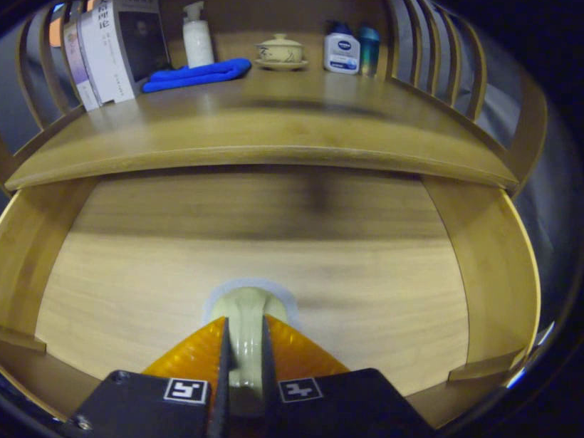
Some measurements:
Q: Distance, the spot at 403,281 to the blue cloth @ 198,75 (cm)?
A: 35.9 centimetres
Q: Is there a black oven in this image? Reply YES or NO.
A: NO
